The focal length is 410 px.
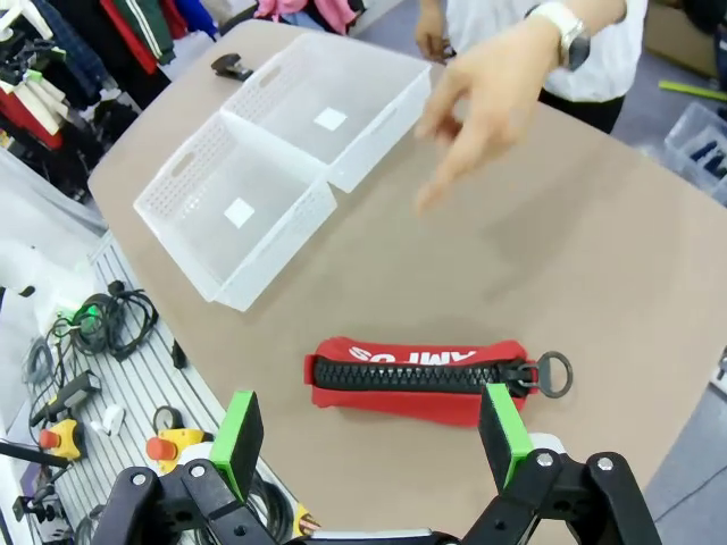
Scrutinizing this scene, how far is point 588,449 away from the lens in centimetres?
34.4

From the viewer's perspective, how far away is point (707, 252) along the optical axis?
368 mm

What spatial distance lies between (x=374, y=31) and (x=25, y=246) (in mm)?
2254

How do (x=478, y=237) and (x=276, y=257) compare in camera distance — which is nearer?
(x=478, y=237)

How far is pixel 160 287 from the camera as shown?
610 mm

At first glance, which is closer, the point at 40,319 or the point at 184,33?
the point at 40,319

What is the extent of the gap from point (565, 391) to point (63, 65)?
215.2 centimetres

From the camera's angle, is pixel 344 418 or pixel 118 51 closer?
pixel 344 418

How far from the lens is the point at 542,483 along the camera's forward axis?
0.269 feet

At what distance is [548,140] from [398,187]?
0.215 metres

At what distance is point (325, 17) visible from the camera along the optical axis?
1.958 metres

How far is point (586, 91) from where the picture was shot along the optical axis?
55.7 cm

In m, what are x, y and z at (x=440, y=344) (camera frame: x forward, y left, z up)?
(0.437, -0.082, -0.069)

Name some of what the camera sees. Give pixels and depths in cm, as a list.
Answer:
- red pouch (425, 375): 32.8 cm

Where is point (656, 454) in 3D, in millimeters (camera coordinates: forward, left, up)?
(314, -293, -175)

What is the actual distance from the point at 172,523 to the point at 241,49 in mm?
1005

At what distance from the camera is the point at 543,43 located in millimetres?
280

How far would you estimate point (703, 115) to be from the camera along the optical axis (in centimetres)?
121.1
